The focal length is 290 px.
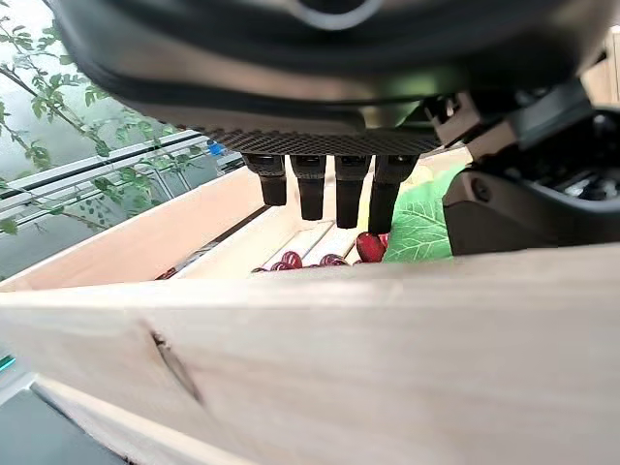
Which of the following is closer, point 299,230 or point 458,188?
point 458,188

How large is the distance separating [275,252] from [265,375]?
0.399m

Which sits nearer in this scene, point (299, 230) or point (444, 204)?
point (444, 204)

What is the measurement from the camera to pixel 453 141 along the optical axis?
0.067 meters

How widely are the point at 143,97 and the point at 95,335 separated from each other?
111 mm

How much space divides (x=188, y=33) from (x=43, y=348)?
0.677ft

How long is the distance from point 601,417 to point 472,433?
23 mm

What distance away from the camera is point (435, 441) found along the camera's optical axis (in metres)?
0.069

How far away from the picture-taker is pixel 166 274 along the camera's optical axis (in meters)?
0.332

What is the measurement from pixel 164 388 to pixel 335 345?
0.292ft

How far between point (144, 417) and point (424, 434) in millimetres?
140

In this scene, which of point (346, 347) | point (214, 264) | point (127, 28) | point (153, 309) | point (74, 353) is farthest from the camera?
point (214, 264)

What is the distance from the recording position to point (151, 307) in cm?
9.3

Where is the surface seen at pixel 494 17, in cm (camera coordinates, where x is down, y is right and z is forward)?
(-3.2, 2.5, 4.3)

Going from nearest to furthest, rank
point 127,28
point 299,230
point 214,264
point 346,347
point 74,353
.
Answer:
point 127,28 → point 346,347 → point 74,353 → point 214,264 → point 299,230

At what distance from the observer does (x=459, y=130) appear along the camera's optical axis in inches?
2.53

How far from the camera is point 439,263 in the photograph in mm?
58

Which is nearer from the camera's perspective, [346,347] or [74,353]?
[346,347]

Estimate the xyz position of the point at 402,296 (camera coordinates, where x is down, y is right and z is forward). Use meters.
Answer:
(0.010, 0.015, 0.056)

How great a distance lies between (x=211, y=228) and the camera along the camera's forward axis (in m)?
0.398

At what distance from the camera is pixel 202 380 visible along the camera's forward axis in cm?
10.0

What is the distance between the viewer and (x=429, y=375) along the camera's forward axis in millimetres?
62

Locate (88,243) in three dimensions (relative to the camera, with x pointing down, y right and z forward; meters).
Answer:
(0.001, -0.207, 0.260)
